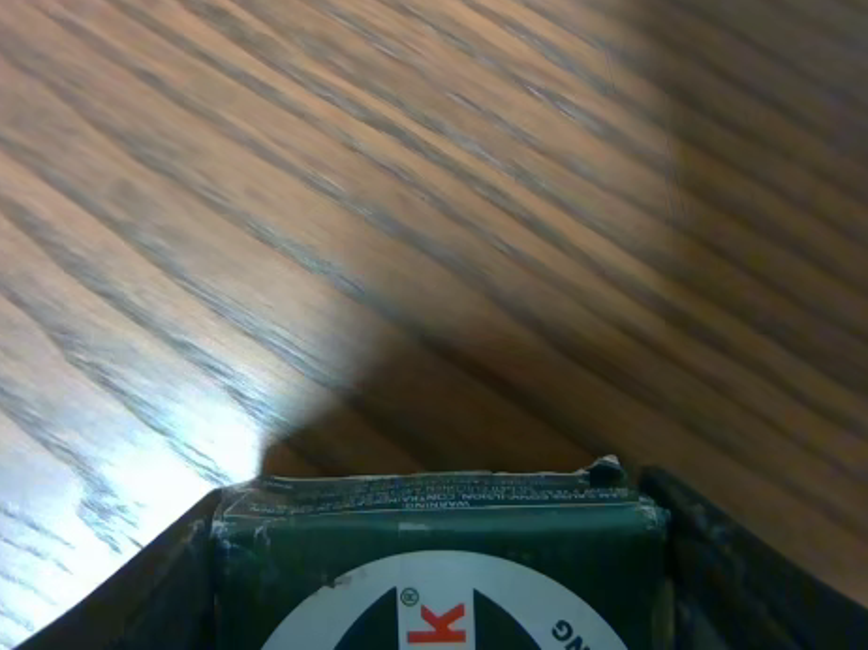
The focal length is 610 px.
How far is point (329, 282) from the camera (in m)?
0.10
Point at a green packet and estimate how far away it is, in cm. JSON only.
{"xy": [472, 558], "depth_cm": 7.6}
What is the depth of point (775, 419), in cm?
10.1
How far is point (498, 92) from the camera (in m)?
0.10
